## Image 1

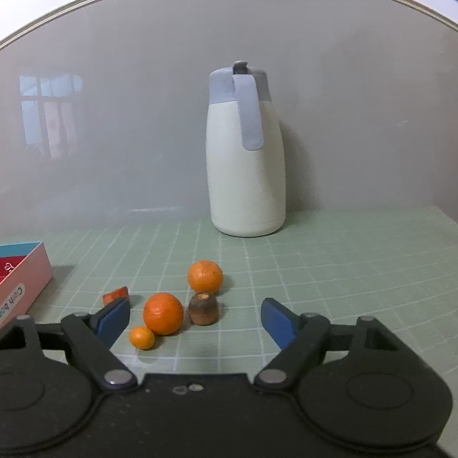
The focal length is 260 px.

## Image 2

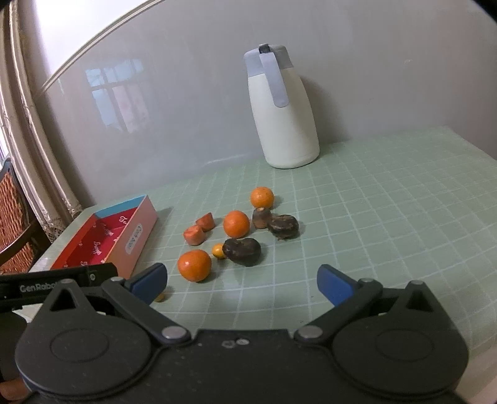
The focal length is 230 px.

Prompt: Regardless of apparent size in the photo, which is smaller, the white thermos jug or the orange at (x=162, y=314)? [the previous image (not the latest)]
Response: orange

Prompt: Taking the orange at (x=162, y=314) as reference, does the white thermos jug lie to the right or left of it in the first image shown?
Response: right

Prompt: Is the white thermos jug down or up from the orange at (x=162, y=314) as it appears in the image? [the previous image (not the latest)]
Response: up

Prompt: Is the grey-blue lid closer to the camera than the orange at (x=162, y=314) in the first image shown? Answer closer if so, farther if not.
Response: farther

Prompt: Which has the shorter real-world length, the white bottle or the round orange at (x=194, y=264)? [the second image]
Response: round orange

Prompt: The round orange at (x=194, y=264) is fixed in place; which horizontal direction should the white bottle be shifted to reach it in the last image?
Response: left

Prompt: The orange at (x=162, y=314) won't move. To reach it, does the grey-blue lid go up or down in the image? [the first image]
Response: down

